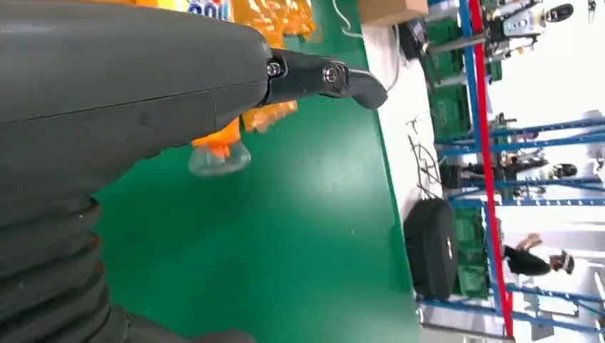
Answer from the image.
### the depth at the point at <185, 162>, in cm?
Estimated at 35 cm.

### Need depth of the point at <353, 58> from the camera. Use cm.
The camera is 75 cm from the point at <353, 58>.

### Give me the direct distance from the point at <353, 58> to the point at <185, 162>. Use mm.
Roughly 540 mm in a straight line.

